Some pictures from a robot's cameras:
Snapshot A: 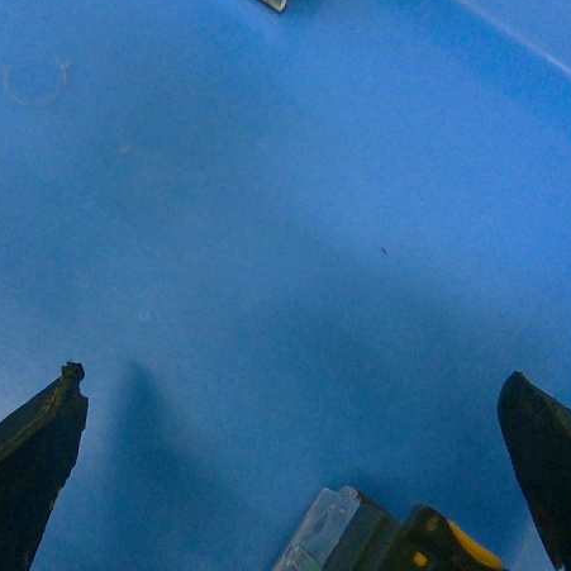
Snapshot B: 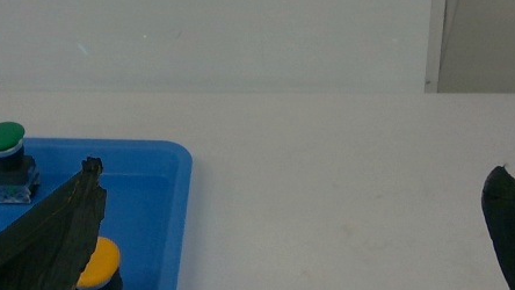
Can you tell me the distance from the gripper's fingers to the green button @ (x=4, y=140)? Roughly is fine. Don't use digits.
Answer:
Thirty-nine centimetres.
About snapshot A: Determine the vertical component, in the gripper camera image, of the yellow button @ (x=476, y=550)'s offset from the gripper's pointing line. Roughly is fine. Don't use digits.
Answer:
Down: two centimetres.
